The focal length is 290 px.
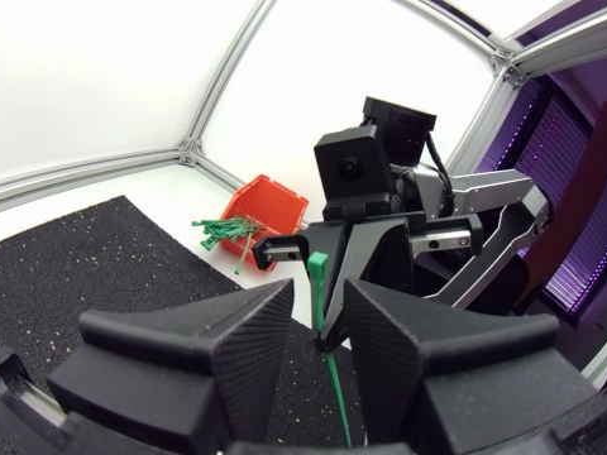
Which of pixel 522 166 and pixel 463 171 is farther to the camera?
pixel 522 166

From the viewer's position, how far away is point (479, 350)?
0.131 ft

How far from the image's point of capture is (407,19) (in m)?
0.60

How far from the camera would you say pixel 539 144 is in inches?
75.32

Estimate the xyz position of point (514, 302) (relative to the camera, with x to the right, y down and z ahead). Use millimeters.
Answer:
(1111, 428, 1194)

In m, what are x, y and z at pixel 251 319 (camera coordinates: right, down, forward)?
(-0.012, 0.021, 0.064)

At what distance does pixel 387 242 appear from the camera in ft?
0.54

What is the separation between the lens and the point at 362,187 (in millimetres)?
194

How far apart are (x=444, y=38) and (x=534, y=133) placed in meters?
2.18

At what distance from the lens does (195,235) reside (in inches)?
22.55

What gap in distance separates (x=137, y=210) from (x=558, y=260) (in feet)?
8.31

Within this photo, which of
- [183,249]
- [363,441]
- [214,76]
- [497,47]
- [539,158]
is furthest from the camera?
[539,158]

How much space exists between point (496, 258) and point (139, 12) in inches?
31.08

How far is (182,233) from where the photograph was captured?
1.821ft

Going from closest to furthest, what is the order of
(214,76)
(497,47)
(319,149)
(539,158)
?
(319,149), (497,47), (214,76), (539,158)

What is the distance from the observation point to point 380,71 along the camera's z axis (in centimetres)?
67.1

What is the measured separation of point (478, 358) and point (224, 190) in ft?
2.77

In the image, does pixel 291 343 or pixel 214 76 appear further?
pixel 214 76

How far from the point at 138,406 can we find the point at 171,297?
16.08 inches

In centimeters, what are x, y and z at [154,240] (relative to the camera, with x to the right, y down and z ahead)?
(-26.8, 2.8, 47.0)

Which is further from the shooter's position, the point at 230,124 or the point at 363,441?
the point at 230,124

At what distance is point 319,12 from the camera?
2.121ft

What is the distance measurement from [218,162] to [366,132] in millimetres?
763
